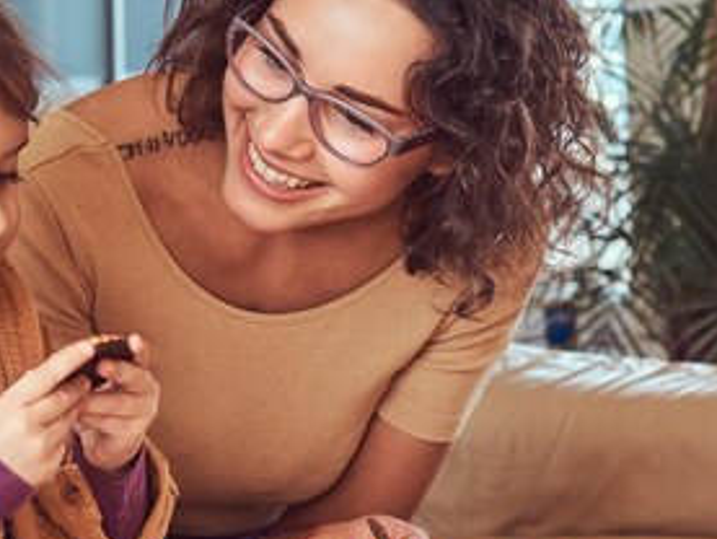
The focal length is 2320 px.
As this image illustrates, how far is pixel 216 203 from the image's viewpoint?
2.17 meters

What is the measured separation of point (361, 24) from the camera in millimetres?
1926

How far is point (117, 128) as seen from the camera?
7.11 feet

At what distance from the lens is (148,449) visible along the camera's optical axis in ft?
6.04

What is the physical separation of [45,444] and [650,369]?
5.34 feet

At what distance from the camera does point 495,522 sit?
119 inches

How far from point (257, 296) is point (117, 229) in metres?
0.15

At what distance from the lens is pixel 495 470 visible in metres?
3.00

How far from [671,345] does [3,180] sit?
3470mm

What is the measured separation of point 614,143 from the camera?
192 inches

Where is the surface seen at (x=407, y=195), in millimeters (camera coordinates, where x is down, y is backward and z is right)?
(-69, -2182, 46)

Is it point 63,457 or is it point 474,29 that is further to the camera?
point 474,29

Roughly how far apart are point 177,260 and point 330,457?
240 mm

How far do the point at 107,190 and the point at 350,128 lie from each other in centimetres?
30

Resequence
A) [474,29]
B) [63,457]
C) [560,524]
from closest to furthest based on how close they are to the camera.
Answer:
[63,457], [474,29], [560,524]

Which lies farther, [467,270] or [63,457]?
[467,270]

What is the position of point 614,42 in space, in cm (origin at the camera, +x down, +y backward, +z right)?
(-52, -537, 59)

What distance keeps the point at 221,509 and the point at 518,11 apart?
0.57 meters

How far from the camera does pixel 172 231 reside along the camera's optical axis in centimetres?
215

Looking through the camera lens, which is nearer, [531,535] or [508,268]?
[508,268]

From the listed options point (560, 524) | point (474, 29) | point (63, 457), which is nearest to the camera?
point (63, 457)

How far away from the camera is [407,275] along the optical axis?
2.19m

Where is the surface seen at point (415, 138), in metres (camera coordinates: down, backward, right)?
(-0.11, -1.95, 0.05)
